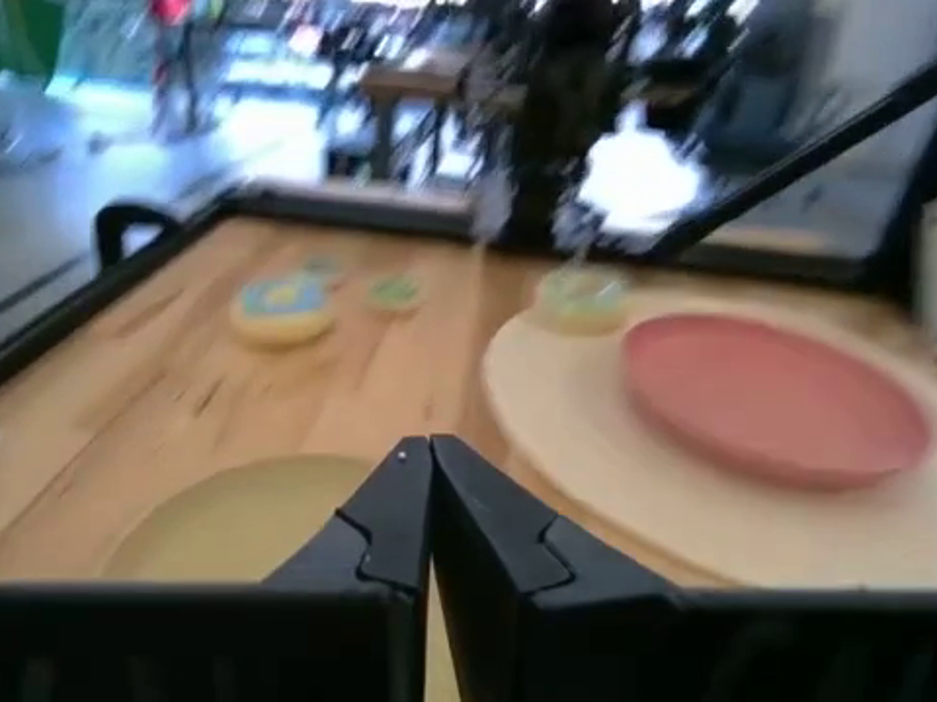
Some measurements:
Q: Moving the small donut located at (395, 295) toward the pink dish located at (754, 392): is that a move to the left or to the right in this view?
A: Right
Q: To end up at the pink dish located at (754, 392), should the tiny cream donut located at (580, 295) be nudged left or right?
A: Right
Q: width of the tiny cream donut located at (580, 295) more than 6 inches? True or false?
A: False
